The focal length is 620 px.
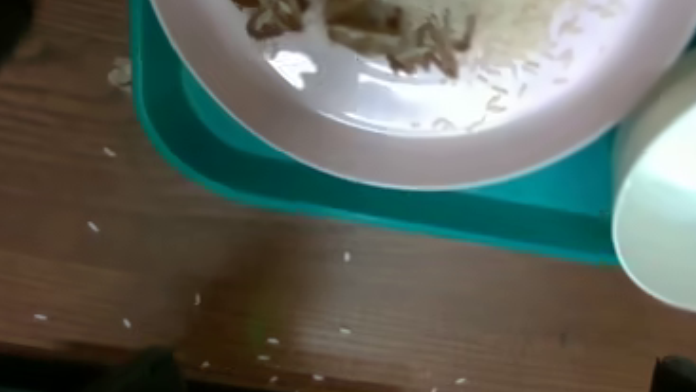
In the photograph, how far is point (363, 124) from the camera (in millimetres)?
245

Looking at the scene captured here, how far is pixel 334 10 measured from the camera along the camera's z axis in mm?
206

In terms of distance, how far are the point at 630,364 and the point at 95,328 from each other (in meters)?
0.30

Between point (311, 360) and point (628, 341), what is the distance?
0.18m

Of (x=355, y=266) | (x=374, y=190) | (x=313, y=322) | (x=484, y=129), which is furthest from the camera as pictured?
(x=313, y=322)

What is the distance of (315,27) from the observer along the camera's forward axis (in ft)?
0.71

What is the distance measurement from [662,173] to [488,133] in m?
0.08

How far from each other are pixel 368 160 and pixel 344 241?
0.06 m

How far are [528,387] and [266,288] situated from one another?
166 mm

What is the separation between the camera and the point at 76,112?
265mm

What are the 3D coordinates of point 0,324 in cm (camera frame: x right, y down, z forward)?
(-18.4, 6.9, 35.6)

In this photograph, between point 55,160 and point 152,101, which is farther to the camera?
point 55,160

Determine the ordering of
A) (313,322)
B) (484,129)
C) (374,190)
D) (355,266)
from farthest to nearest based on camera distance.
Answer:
1. (313,322)
2. (355,266)
3. (374,190)
4. (484,129)

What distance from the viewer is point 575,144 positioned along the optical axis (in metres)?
0.23

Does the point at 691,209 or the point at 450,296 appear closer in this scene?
the point at 691,209

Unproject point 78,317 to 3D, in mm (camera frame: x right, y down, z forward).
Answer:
(-141, 64, 347)

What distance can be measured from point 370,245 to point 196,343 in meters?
0.12

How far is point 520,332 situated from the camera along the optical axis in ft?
1.09

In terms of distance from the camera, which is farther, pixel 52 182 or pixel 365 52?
pixel 52 182

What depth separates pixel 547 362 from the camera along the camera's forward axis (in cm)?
34.6

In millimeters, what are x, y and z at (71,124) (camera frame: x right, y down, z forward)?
(-114, -30, 269)

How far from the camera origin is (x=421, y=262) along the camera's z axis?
303 mm

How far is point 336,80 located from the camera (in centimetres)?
23.4
